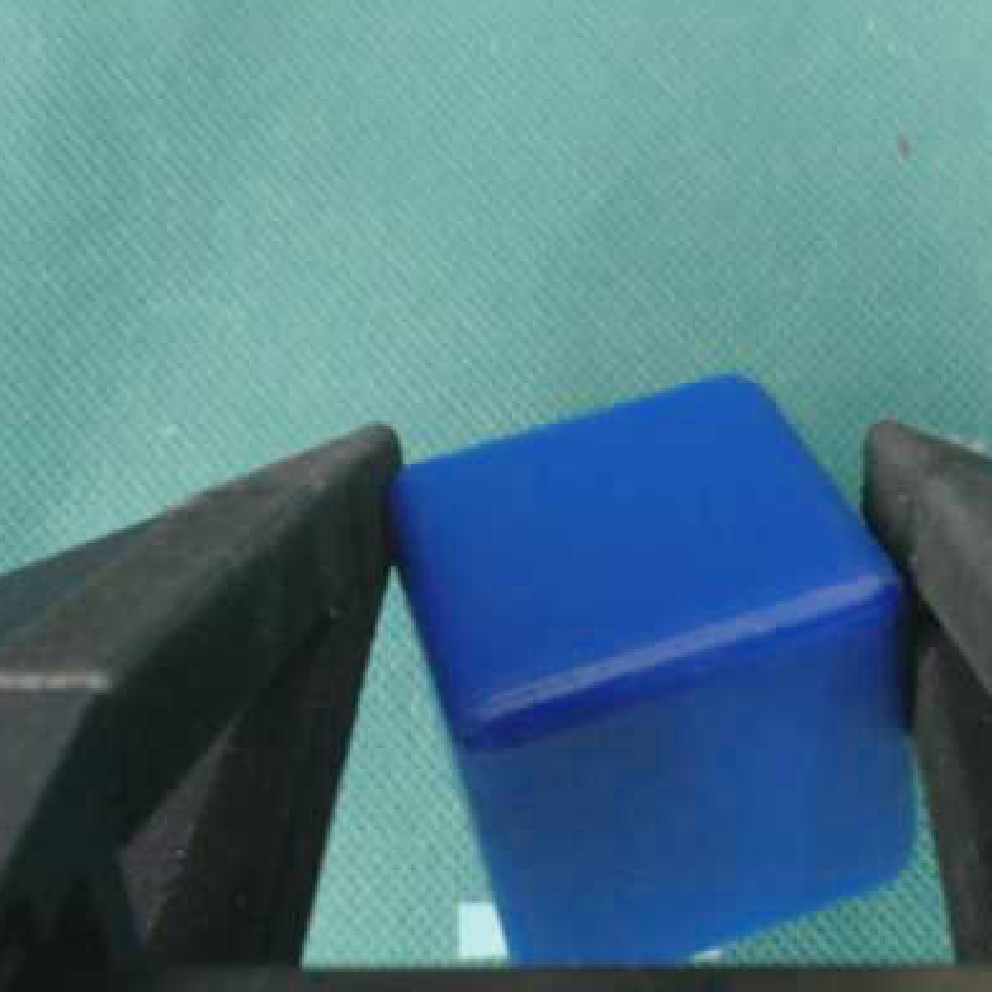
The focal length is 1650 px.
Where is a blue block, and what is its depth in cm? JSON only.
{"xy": [663, 617], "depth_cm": 11.4}
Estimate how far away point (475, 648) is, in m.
0.113
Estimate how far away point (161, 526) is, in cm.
12.1
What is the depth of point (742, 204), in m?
0.212
